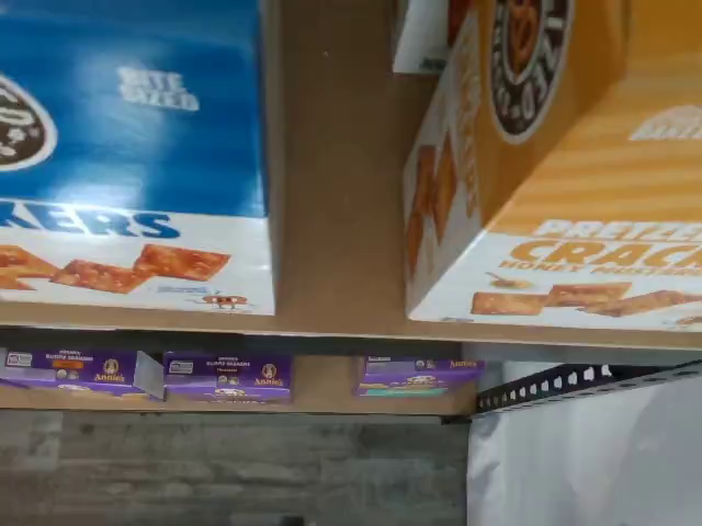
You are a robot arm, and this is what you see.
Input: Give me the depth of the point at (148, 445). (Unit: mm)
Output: 971 millimeters.
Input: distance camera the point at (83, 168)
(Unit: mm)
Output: 152 millimeters.
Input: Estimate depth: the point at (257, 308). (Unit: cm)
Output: 29.1 centimeters.
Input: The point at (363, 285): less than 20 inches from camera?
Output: Yes.
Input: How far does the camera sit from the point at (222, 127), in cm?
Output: 12.9 centimeters.
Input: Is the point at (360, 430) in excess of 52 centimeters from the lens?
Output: Yes.
